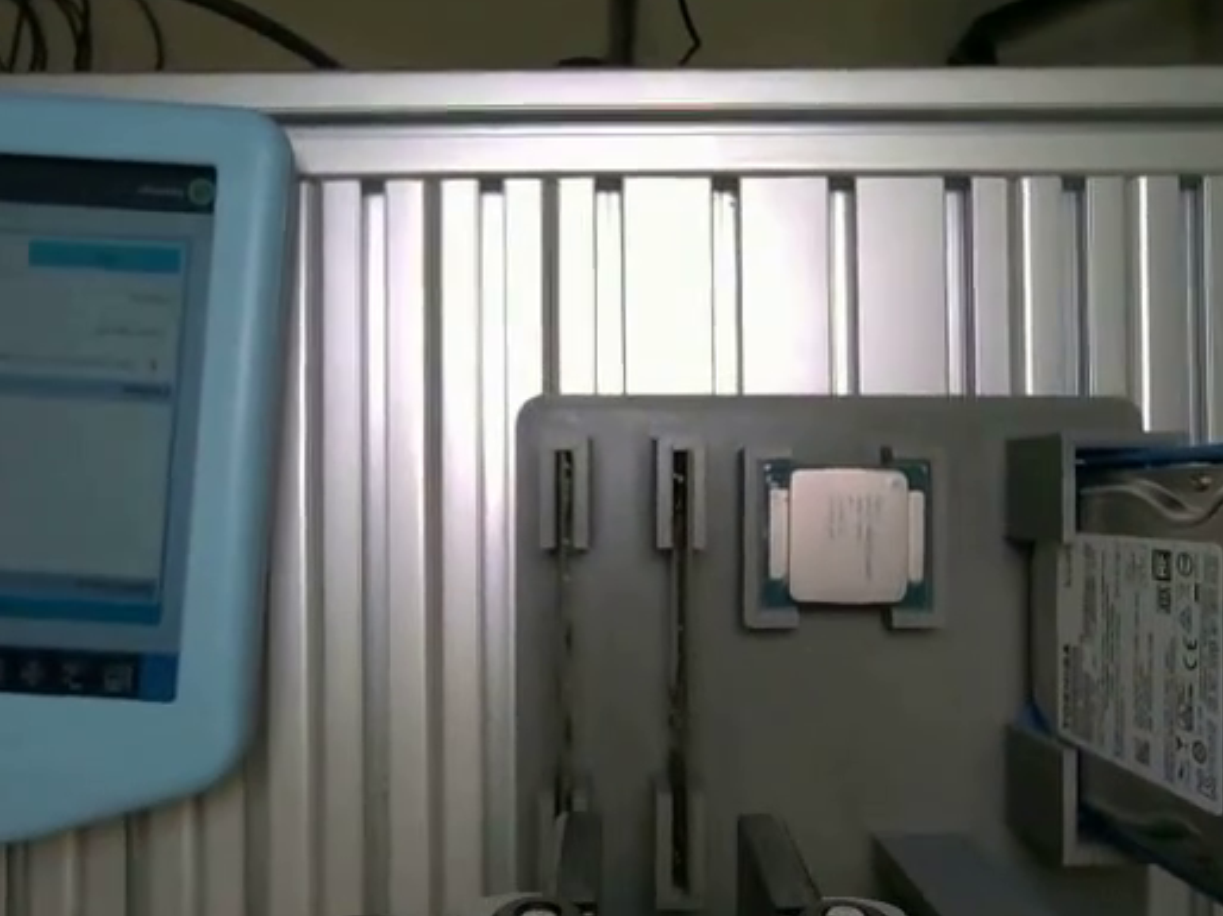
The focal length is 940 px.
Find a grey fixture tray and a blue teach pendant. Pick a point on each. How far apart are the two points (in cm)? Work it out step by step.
Grey fixture tray: at (838, 741), depth ≈ 30.6 cm
Blue teach pendant: at (32, 455), depth ≈ 28.4 cm
Offset in the image plane ≈ 26.9 cm
Depth offset = 30.6 − 28.4 = 2.2 cm
Distance = √(offset in the image plane² + depth offset²) = √(26.9² + 2.2²) = 27.0 cm
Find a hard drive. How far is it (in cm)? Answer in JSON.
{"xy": [1207, 669], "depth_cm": 21.4}
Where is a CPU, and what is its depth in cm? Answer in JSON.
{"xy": [843, 536], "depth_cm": 29.4}
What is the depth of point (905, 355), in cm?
31.6
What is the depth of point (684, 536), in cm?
28.7
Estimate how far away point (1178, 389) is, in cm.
31.8
